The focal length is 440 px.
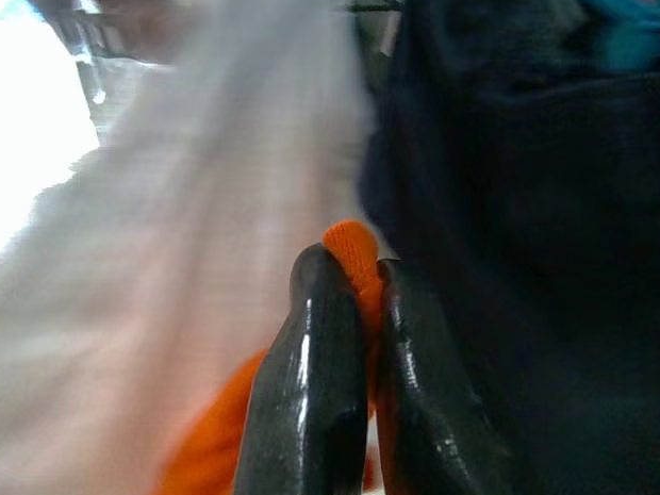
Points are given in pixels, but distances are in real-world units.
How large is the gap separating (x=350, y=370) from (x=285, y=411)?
1.1 cm

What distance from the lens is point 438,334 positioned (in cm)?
6.4

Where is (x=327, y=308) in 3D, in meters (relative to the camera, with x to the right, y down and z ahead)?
(0.000, 0.010, 0.069)

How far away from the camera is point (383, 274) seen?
0.08m

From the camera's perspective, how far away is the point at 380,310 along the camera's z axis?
0.07 meters

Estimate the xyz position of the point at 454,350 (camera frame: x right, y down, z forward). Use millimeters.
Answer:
(18, 15, 63)

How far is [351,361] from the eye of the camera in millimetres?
63

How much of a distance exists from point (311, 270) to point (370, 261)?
0.040ft

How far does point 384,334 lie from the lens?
0.07 metres

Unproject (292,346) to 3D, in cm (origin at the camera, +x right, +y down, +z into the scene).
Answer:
(-0.6, 1.5, 6.5)

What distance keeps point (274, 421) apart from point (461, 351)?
0.03 m

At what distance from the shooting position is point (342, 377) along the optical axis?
0.202 ft

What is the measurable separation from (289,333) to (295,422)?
0.047 feet

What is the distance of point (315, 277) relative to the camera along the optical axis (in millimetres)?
78

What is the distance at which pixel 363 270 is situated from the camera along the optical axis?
0.266 feet

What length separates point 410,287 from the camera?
73 mm
